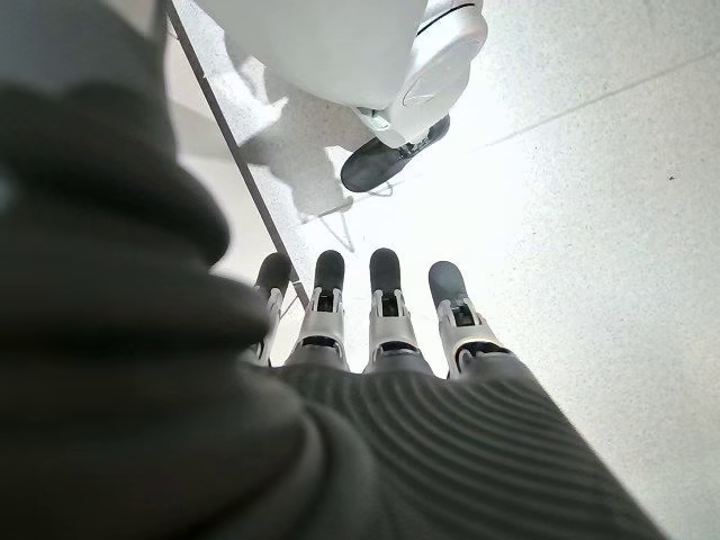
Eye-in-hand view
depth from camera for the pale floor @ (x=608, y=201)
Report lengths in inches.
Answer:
18.7 in.
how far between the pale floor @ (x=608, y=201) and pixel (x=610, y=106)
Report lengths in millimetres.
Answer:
130 mm.
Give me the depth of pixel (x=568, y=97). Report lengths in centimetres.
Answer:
45.6 cm.
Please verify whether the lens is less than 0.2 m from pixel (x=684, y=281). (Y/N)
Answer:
N.
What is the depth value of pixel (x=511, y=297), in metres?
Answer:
0.523 m.
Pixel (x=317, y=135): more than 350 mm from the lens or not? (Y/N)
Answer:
Y.
